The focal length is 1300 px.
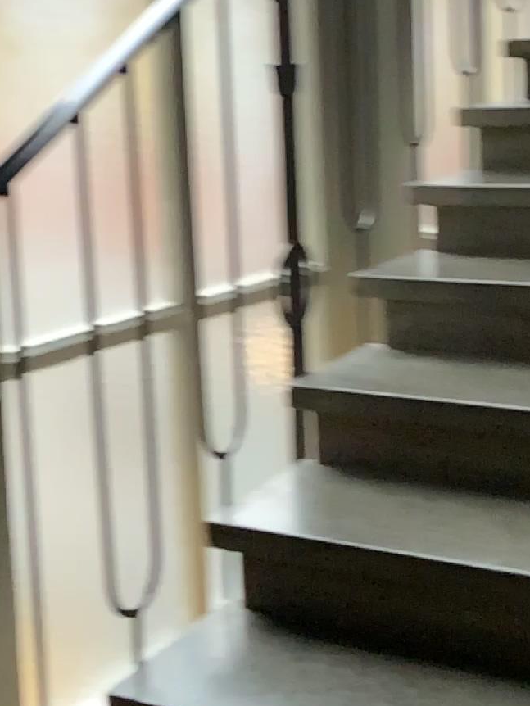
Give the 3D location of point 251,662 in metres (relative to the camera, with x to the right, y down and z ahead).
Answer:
(-0.02, 0.46, 2.03)

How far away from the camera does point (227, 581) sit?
7.46 ft

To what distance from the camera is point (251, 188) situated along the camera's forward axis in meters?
3.22

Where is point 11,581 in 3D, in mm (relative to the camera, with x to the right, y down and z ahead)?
(-376, 338, 1967)

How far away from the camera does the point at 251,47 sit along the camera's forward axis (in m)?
3.20

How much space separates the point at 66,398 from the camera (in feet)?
6.42

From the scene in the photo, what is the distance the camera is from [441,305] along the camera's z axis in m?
2.62

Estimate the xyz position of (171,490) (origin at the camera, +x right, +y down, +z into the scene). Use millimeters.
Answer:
(-152, 221, 2145)

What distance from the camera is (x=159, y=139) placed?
7.02ft

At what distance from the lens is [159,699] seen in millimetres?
1951

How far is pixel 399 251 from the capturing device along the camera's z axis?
3.07 metres

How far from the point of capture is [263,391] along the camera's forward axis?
100 inches
